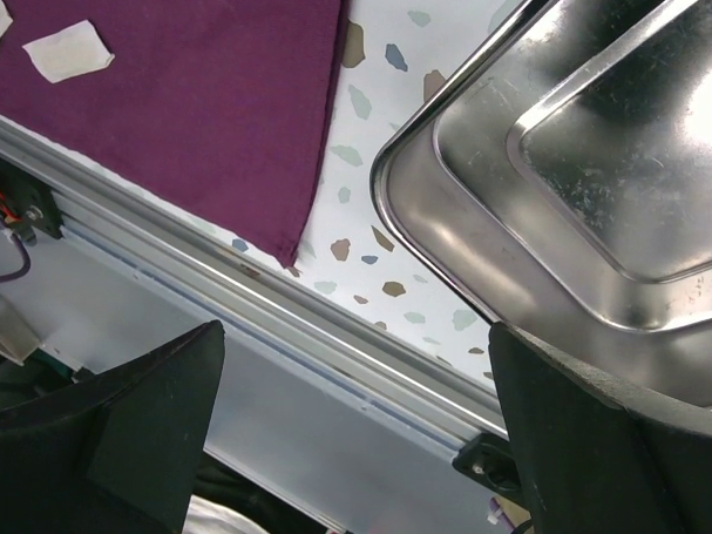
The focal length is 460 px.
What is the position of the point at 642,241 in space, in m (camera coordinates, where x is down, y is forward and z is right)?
(-0.010, 0.182, 0.115)

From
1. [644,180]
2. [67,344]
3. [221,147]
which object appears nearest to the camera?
[644,180]

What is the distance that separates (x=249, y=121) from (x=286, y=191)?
4.2cm

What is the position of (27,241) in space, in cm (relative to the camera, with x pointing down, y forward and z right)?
(-2.7, 48.8, -34.9)

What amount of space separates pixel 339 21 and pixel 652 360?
7.72 inches

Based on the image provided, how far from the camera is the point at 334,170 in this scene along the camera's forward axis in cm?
23.6

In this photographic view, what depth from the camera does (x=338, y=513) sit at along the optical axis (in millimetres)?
674

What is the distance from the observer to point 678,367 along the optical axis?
0.193 meters

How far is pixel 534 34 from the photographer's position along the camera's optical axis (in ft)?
0.499

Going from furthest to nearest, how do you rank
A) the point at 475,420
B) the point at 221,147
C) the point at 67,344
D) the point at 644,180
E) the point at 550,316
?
the point at 67,344 → the point at 475,420 → the point at 221,147 → the point at 550,316 → the point at 644,180

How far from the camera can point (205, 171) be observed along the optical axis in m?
0.279

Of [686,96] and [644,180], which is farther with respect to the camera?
[644,180]

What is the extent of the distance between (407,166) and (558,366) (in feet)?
0.340

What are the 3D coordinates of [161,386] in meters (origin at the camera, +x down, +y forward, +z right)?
(0.027, 0.102, -0.043)

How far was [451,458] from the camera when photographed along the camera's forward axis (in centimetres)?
39.0

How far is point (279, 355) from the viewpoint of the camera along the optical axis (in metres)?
0.402

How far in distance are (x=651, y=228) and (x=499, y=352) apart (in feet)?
0.302

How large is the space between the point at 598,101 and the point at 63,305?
657 millimetres

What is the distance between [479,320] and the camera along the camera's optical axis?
0.863 ft

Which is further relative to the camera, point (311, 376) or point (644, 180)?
point (311, 376)

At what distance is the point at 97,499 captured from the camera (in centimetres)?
7.7

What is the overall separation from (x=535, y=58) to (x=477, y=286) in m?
0.086

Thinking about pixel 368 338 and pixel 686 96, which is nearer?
pixel 686 96
